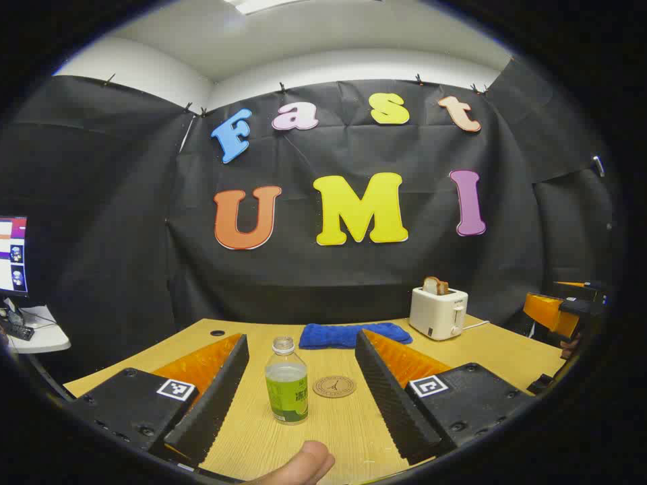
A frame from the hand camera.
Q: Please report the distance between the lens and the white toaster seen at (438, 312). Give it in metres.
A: ~0.517 metres
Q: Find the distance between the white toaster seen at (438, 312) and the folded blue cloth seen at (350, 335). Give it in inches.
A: ~10.6 inches
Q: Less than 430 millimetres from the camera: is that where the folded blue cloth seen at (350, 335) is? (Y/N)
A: N
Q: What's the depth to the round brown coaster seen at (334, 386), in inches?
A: ~12.8 inches
